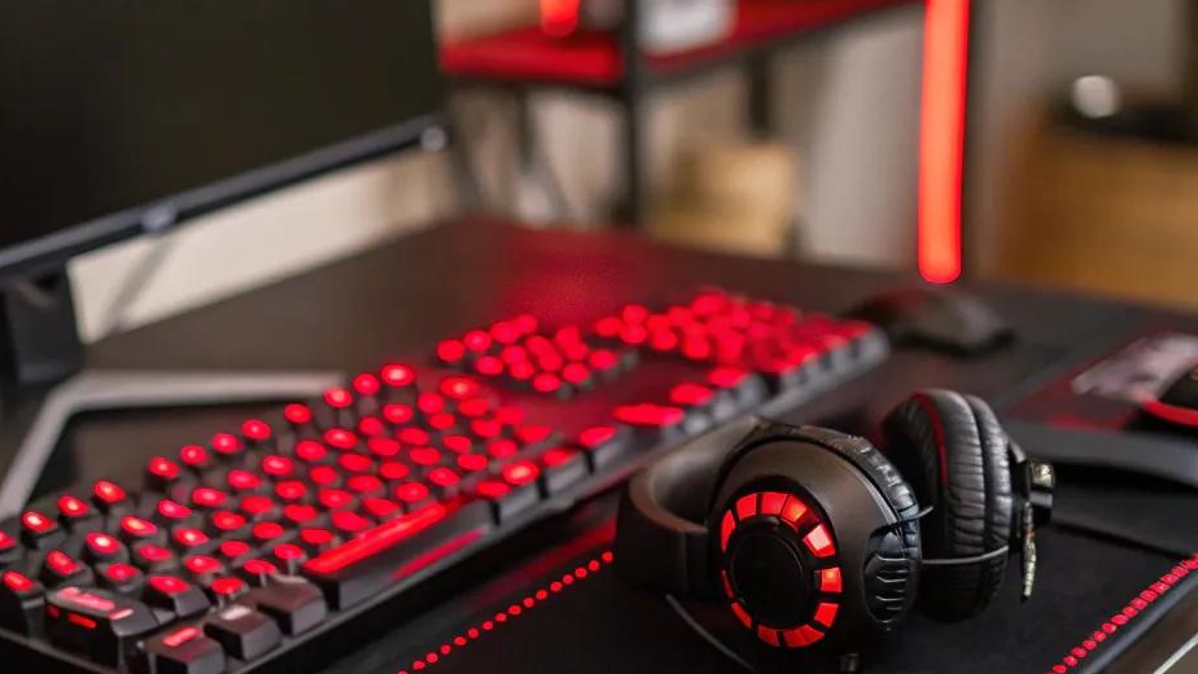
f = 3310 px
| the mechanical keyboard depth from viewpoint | 1.34 m |
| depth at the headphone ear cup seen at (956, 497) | 1.26 m |
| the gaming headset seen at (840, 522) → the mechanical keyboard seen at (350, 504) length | 0.22 m |
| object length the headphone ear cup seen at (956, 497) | 0.09 m |
